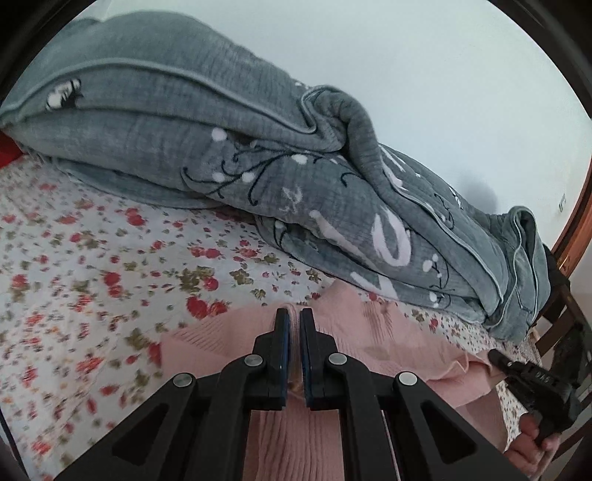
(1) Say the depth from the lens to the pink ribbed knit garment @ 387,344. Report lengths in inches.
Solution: 9.8 in.
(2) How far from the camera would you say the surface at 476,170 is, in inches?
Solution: 21.5 in.
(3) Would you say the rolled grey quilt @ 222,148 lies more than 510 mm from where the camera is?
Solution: No.
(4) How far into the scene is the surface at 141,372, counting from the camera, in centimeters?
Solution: 12.2 cm.
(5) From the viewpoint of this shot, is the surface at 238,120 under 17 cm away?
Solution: No.
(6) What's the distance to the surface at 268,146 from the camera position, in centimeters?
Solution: 24.8 cm.
